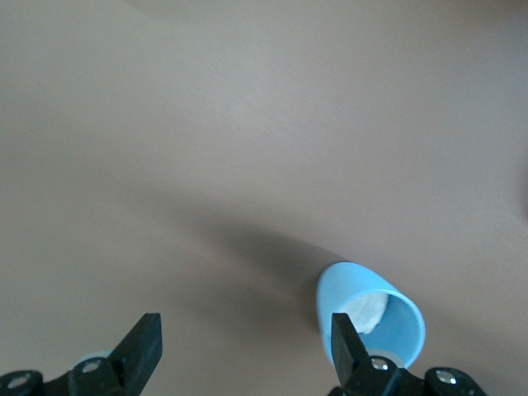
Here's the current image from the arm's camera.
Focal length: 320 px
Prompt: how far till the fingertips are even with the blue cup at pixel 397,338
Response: about 0.120 metres

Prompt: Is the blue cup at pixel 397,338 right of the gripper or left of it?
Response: right

